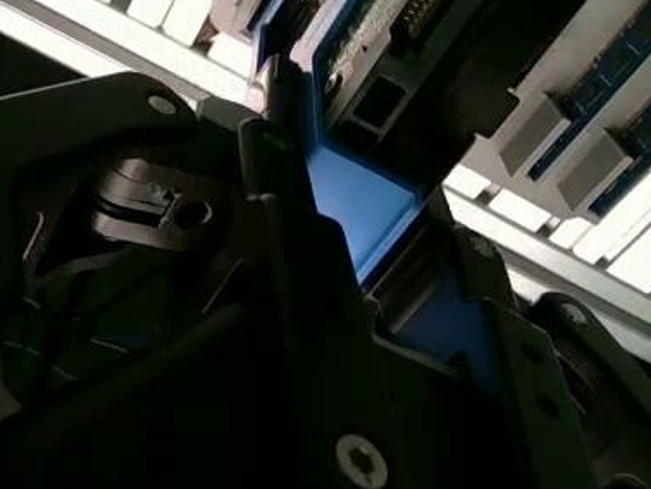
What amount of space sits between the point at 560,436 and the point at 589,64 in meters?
0.253

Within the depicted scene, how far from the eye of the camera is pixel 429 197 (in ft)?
0.411

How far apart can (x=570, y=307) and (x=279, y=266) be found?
0.065 m

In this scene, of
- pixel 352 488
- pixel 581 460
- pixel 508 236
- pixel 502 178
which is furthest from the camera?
pixel 508 236

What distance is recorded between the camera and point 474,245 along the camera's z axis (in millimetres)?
126

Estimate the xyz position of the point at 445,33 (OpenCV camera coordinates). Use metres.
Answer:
(0.020, -0.036, 0.114)

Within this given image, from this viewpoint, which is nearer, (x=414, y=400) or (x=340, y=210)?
(x=414, y=400)

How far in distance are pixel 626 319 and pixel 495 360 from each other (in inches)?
13.56

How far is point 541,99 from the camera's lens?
306mm

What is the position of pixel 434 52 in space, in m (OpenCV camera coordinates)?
(0.019, -0.033, 0.115)

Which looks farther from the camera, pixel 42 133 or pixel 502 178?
pixel 502 178

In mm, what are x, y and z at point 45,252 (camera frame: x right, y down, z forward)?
(-40, 1, 95)

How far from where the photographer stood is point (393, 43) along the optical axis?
116 mm

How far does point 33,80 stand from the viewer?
3.817 ft

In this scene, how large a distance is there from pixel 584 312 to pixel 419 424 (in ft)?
0.183

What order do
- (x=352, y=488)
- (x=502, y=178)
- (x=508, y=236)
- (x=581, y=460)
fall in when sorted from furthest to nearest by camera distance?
(x=508, y=236)
(x=502, y=178)
(x=581, y=460)
(x=352, y=488)

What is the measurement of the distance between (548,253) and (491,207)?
45mm

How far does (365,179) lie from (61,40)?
228 millimetres

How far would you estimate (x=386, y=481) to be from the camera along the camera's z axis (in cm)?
6.7

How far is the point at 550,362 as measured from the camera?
0.099m

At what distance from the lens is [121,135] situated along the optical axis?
9.6 centimetres

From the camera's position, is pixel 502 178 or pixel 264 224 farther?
pixel 502 178

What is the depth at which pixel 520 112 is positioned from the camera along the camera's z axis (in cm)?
30.8
